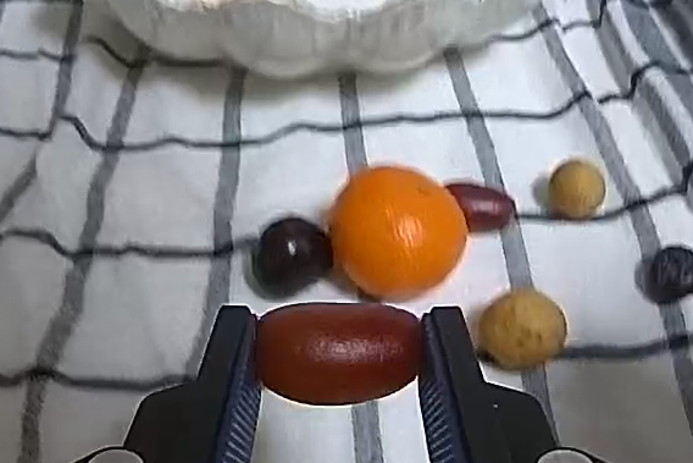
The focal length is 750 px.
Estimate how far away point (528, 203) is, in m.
0.287
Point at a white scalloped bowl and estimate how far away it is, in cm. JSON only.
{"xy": [150, 3], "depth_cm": 28.6}
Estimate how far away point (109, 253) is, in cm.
26.5
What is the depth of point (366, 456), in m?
0.208
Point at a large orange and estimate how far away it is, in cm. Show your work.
Position in the image: (398, 229)
Endpoints: (334, 199), (454, 271)
Size in the image = sqrt((454 - 334)^2 + (271 - 199)^2) = 140 px
Actual size ≈ 4.5 cm
Distance from the camera = focal length * actual size / size in the image = 750 * 4.5 / 140 = 24.1 cm
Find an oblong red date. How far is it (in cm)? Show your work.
Position in the image: (339, 353)
Endpoints: (338, 303), (338, 406)
Size in the image = 406 - 303 = 103 px
Actual size ≈ 1.6 cm
Distance from the camera = focal length * actual size / size in the image = 750 * 1.6 / 103 = 11.7 cm
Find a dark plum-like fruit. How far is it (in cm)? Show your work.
Position in the image: (289, 253)
Endpoints: (250, 276), (328, 235)
Size in the image = sqrt((328 - 250)^2 + (276 - 235)^2) = 88 px
Actual size ≈ 2.9 cm
Distance from the camera = focal length * actual size / size in the image = 750 * 2.9 / 88 = 24.7 cm
